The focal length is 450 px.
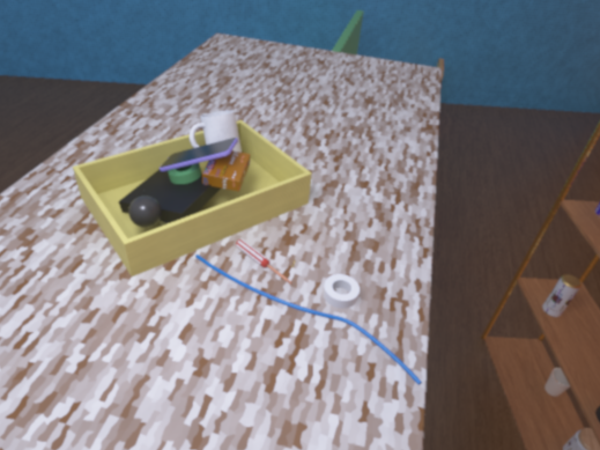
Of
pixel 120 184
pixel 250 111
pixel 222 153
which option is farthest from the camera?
pixel 250 111

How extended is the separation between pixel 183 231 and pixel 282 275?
0.185 meters

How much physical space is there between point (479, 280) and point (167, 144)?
4.901 feet

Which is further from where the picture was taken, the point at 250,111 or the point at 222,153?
the point at 250,111

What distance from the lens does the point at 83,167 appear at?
0.856 m

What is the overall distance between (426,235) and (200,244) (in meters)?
0.434

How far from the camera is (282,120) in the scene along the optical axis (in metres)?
1.217

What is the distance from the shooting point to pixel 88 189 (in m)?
0.801

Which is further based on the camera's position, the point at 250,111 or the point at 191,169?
the point at 250,111

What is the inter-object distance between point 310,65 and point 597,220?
3.198ft

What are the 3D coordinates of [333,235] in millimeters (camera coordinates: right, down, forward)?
(64, 20, 873)

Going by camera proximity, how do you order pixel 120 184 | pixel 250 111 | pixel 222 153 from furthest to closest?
1. pixel 250 111
2. pixel 120 184
3. pixel 222 153

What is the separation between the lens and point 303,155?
1089mm

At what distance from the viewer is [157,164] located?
959 millimetres

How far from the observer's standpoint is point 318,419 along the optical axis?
590mm

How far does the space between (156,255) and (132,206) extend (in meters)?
0.097

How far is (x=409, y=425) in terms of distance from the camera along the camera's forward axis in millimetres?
595

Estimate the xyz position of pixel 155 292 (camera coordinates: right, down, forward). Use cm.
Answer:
(-23.5, 10.9, 72.9)

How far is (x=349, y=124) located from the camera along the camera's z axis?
4.037 ft

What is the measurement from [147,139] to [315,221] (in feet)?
1.603

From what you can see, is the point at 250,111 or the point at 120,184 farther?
the point at 250,111

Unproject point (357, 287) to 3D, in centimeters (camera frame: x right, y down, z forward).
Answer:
(9.5, 10.3, 74.8)

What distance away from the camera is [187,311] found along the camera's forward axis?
0.705m
